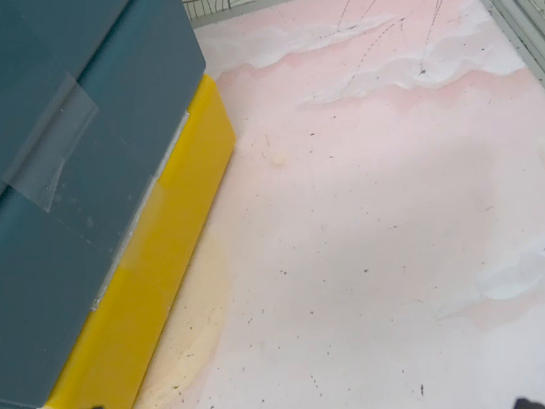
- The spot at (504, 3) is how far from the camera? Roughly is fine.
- 0.40 m
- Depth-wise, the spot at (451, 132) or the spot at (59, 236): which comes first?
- The spot at (59, 236)
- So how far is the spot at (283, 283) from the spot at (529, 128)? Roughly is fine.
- 0.22 m
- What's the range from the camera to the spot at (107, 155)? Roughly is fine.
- 0.21 m
